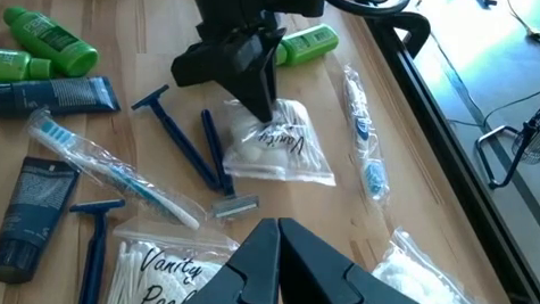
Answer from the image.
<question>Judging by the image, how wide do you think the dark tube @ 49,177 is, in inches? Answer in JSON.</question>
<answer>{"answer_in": 1.4}</answer>
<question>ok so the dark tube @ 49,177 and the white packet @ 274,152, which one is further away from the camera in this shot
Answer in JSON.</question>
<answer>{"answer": "white packet"}</answer>
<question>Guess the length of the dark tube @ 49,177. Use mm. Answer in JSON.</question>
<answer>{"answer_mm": 100}</answer>
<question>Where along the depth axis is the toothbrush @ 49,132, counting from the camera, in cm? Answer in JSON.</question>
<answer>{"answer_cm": 30.3}</answer>
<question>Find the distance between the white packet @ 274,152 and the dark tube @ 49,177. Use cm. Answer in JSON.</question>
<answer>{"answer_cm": 18.8}</answer>
